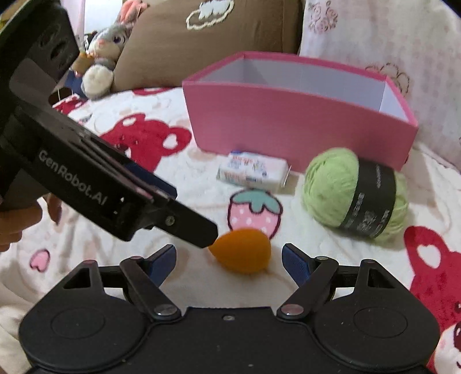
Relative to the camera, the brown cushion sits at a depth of 46.6 cm.
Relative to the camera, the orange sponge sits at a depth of 17.4 cm.
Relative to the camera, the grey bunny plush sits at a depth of 54.7 cm.
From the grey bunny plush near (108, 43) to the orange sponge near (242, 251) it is 86.3 cm.
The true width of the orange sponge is 4.8 cm.
